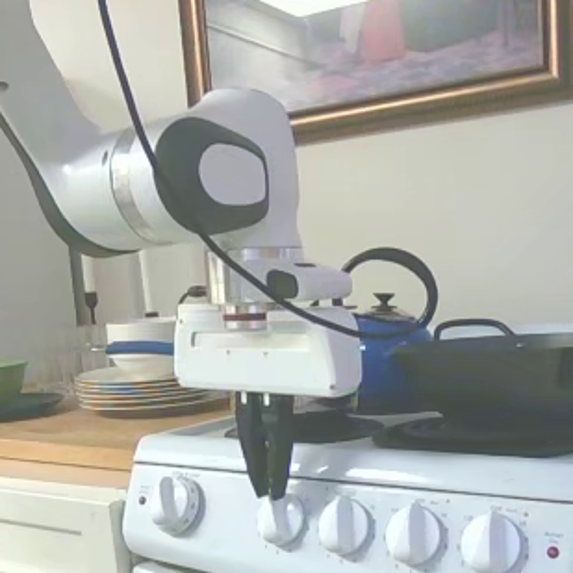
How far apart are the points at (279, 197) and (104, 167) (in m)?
0.139
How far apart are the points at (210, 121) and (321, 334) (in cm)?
18.0
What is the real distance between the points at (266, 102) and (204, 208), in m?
0.131
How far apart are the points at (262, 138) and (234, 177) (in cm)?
6.7
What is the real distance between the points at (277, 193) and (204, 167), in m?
0.092
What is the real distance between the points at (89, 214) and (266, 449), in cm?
24.4
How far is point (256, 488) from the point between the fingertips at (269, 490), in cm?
1.3
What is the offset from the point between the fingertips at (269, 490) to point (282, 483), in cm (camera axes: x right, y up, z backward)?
1.2, 0.7, 0.2
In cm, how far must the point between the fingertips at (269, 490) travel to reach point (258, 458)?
3.3
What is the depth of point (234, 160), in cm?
55.0
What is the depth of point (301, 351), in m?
0.610
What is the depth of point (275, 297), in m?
0.599
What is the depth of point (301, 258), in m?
0.638
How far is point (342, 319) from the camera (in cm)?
60.3
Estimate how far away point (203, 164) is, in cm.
52.7
